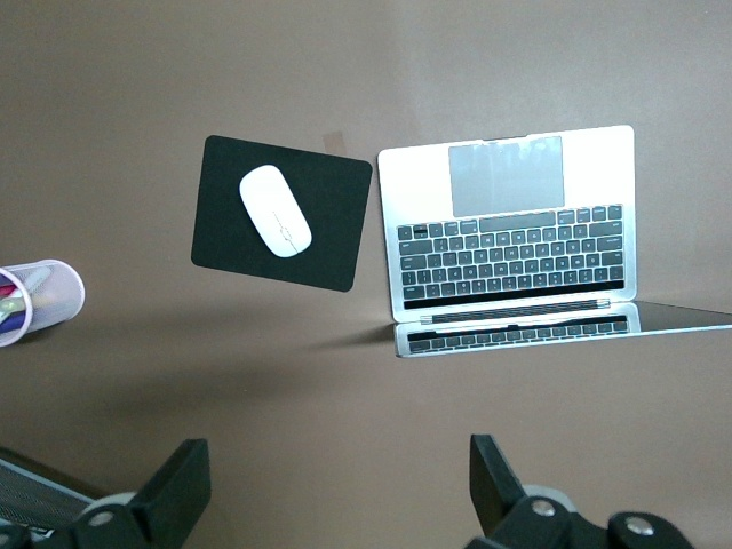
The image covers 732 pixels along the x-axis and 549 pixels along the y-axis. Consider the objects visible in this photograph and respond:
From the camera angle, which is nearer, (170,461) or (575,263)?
(170,461)

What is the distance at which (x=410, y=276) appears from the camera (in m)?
0.55

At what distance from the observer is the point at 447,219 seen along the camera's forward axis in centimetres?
53.7

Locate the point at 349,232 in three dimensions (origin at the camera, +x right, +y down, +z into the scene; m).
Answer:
(-0.025, -0.057, 0.548)

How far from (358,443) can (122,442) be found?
0.32m

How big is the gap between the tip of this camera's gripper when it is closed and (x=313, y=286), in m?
0.40

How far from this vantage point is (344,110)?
1.734 feet

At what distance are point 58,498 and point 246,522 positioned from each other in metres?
0.24

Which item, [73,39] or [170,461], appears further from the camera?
[73,39]

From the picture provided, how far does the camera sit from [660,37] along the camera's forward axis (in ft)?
1.67

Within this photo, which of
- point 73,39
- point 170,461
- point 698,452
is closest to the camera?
point 170,461

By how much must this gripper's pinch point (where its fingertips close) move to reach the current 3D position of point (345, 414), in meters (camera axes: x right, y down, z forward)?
(-0.021, 0.115, 0.417)

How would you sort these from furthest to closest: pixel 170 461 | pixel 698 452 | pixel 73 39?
pixel 698 452, pixel 73 39, pixel 170 461

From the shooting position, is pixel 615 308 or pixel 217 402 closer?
pixel 615 308

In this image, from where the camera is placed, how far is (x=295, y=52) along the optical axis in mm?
521

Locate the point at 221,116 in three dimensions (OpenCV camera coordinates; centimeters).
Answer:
(-17.9, -19.7, 53.3)

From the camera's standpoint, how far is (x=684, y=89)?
516 mm

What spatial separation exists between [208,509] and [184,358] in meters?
0.22

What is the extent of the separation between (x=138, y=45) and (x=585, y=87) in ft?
1.75

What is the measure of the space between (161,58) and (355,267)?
1.116 ft

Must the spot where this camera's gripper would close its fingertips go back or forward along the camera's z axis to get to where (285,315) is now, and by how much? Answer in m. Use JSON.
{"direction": "forward", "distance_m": 0.400}

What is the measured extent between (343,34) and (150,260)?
363 millimetres

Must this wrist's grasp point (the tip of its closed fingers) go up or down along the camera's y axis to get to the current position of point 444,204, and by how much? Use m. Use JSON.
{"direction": "up", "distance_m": 0.153}

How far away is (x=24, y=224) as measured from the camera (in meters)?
0.56

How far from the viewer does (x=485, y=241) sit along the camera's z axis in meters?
0.54

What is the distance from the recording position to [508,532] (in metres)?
0.10

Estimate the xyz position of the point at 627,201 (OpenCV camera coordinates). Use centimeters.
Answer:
(31.1, -9.3, 53.0)
